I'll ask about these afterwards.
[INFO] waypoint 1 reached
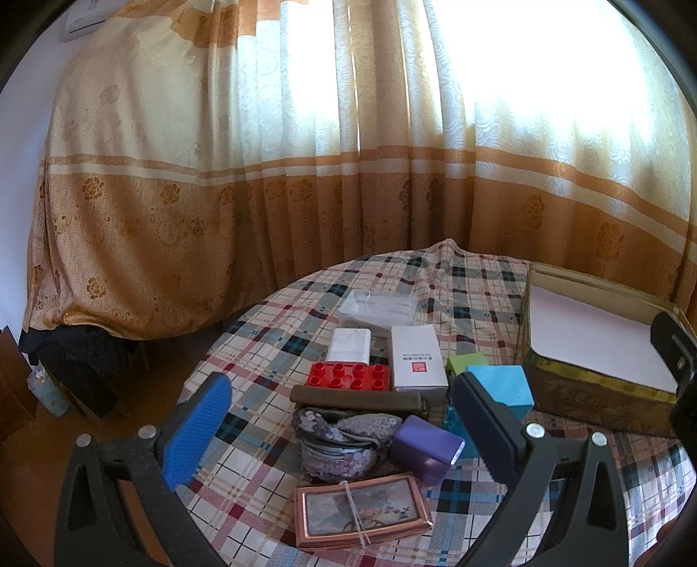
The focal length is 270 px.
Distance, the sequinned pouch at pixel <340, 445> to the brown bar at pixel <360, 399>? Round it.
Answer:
~4 centimeters
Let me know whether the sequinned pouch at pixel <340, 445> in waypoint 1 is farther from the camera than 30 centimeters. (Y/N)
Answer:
N
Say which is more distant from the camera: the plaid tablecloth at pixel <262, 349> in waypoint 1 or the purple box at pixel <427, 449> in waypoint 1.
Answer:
The plaid tablecloth
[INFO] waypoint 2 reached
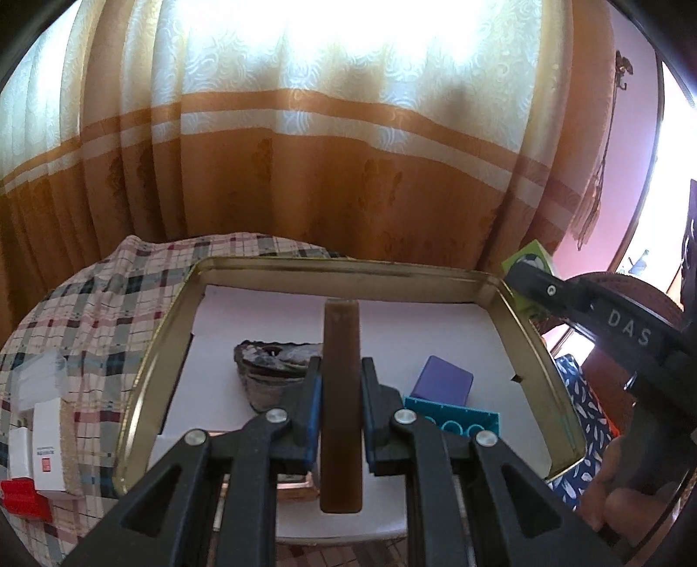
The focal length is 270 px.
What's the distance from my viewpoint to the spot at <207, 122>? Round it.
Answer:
~29 centimeters
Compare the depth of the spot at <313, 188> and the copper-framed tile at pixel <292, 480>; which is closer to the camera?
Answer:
The copper-framed tile at pixel <292, 480>
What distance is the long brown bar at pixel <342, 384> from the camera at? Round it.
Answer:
~10 centimeters
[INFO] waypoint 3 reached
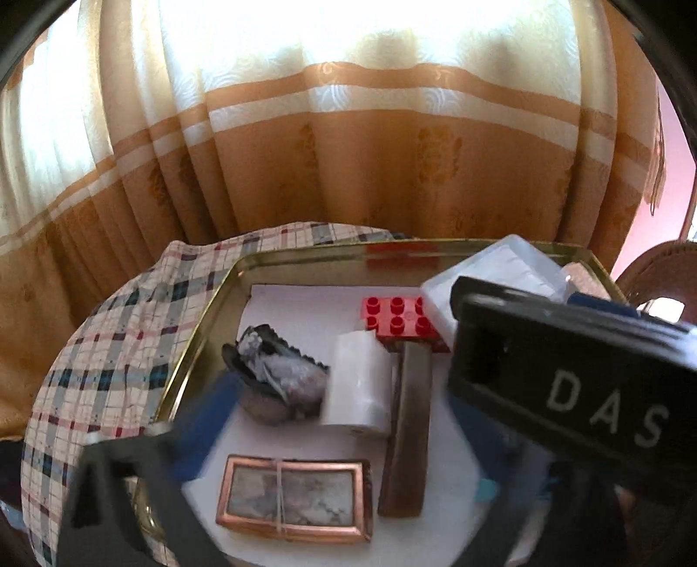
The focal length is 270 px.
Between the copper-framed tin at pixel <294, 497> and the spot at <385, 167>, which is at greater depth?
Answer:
The spot at <385, 167>
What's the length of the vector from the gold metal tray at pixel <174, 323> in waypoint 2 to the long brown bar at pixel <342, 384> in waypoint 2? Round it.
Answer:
~14 centimeters
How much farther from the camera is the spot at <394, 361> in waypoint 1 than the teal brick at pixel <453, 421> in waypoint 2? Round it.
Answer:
8 centimeters
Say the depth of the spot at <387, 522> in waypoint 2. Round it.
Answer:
~12 centimeters
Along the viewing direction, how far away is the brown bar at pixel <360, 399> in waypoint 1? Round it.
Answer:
~17 centimeters
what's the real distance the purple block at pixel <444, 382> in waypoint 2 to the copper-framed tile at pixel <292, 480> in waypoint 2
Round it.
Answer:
~12 centimeters
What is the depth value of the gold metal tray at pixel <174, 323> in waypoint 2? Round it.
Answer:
~17 centimeters
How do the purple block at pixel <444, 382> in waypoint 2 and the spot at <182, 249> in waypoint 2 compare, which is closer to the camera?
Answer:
The purple block at pixel <444, 382> in waypoint 2
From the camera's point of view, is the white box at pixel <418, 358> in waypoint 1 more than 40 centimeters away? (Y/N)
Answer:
N
